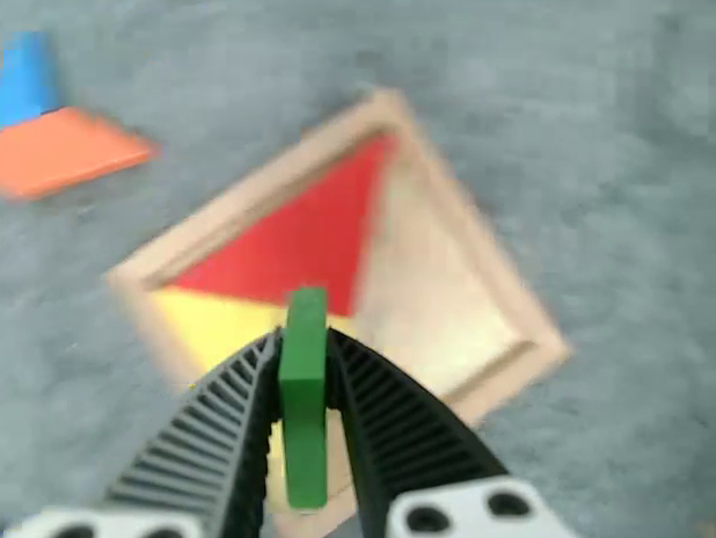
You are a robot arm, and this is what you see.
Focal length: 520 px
> How far from the camera would you say the surface at <333, 337> is? Tell me briefly.
Roughly 0.12 m from the viewpoint.
> The surface at <333, 337> is how far from the surface at <283, 320>? Tell me briefly.
About 0.07 m.
> From this vantage point, how far off is the surface at <283, 320>? Tell me briefly.
The depth is 0.19 m.
> Is the surface at <172, 479> nearer to the point the photo was taken from than the surface at <247, 85>? Return a boolean.
true
